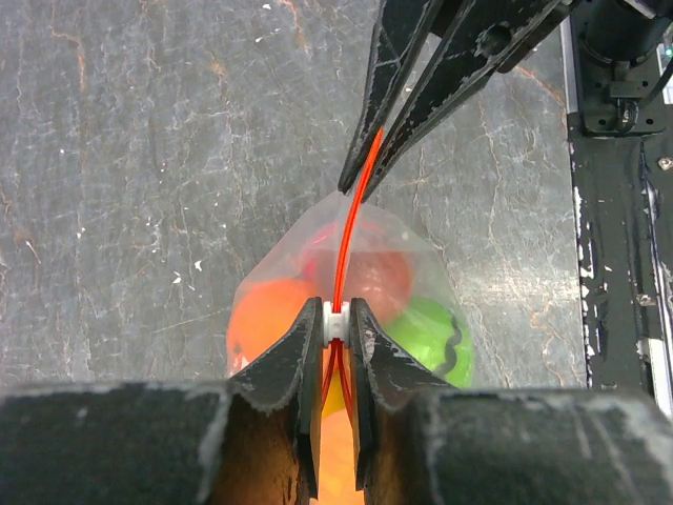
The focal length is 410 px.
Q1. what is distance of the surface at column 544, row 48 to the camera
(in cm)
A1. 41 centimeters

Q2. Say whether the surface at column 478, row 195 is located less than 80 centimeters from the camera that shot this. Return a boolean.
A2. true

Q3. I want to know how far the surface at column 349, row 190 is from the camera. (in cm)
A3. 17 centimeters

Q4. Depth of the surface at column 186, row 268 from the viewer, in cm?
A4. 40 centimeters

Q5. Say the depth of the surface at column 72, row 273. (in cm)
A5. 42 centimeters

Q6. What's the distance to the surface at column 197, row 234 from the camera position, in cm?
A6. 41 centimeters

